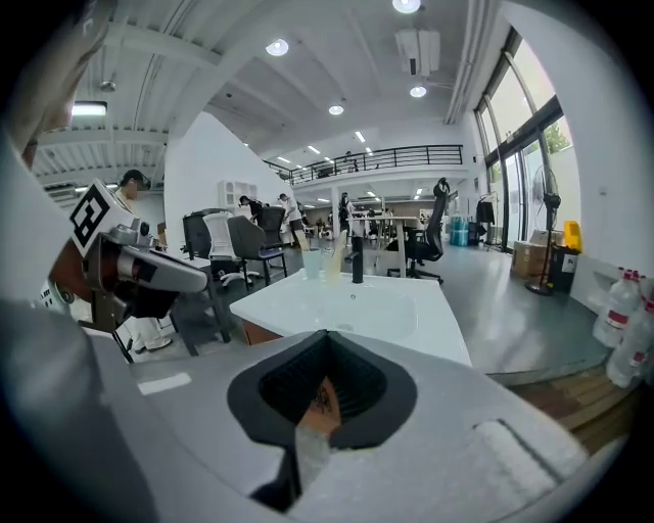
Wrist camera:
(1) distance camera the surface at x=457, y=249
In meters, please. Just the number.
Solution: 3.133
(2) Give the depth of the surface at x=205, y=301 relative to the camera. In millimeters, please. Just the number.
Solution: 1083
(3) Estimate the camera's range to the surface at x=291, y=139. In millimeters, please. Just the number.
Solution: 5915
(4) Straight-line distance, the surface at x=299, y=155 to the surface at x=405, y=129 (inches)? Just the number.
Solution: 189.2
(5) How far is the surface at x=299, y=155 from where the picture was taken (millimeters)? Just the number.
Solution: 6652
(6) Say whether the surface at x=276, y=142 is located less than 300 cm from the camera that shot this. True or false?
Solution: False.
